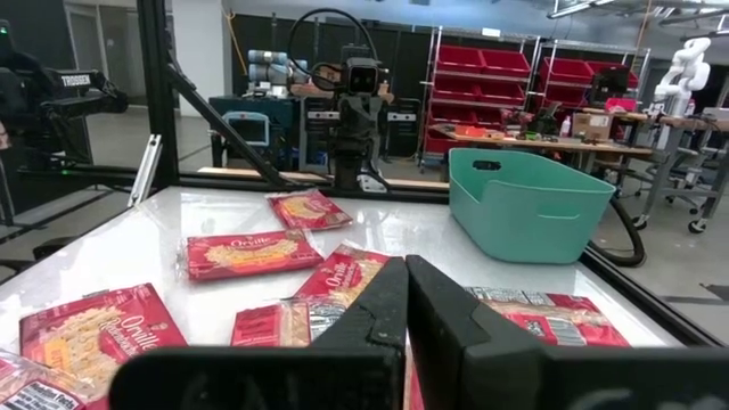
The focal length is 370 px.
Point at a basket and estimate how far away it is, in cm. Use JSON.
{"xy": [527, 203], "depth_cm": 49.0}
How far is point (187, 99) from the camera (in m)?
0.673
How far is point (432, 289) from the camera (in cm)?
8.1
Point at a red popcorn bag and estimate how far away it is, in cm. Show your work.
Location: (234, 255)
Edges: (188, 259), (315, 250)
Size in pixels = sqrt((315 - 188)^2 + (259 - 250)^2) = 127 px
True size ≈ 15.5 cm
Distance from the camera = focal length * true size / size in pixels = 370 * 15.5 / 127 = 45.2 cm
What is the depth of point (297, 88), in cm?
264.1
